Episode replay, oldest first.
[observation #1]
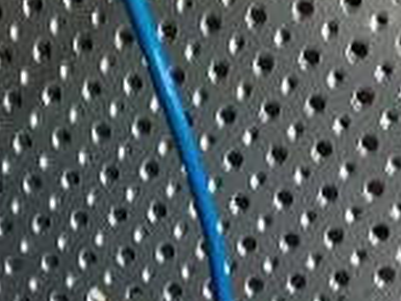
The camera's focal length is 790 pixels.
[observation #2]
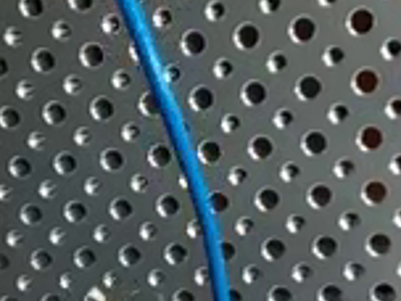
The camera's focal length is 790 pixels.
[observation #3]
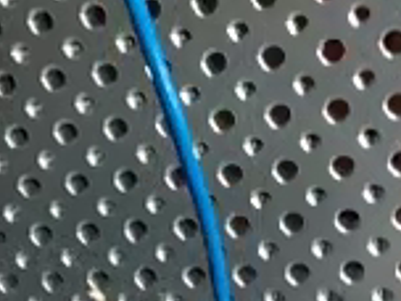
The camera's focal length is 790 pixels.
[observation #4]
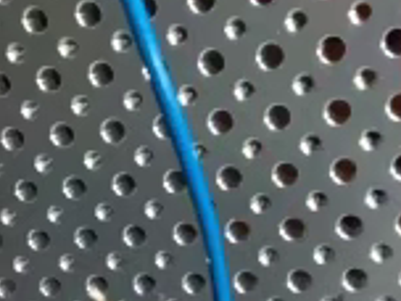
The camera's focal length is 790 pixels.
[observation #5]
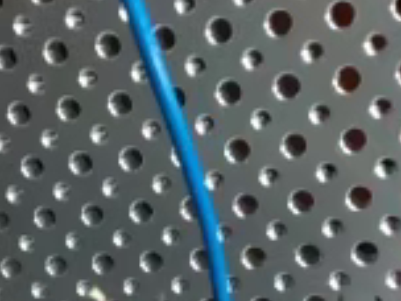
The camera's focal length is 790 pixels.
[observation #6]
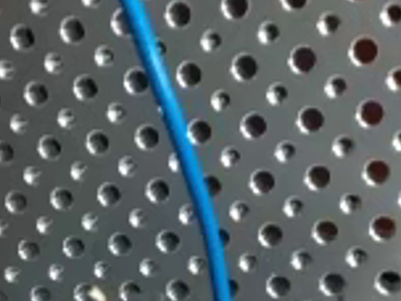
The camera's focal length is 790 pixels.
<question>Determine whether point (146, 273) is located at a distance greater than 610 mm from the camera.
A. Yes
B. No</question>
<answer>B.</answer>
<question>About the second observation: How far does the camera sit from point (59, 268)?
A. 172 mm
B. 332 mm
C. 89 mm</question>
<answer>B.</answer>
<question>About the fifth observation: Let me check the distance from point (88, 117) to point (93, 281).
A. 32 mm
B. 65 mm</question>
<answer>B.</answer>
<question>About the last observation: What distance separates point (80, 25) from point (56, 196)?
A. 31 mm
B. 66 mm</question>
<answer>B.</answer>
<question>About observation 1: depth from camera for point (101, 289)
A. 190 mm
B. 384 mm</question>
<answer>B.</answer>
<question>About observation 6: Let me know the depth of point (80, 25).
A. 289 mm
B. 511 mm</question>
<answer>A.</answer>
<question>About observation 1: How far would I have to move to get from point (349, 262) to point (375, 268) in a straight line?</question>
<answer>12 mm</answer>
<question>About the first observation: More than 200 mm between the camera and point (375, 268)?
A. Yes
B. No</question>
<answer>A.</answer>
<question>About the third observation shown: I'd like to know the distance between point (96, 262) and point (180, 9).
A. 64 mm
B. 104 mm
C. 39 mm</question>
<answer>B.</answer>
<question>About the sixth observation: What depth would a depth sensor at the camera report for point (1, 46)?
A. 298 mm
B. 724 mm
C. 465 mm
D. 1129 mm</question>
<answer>A.</answer>
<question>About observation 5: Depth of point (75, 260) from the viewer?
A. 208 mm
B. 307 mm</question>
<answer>B.</answer>
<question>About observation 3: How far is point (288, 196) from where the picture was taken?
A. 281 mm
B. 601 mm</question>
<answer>A.</answer>
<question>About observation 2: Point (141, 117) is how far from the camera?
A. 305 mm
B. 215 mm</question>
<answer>A.</answer>
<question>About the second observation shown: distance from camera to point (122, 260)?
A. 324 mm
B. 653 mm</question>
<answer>A.</answer>
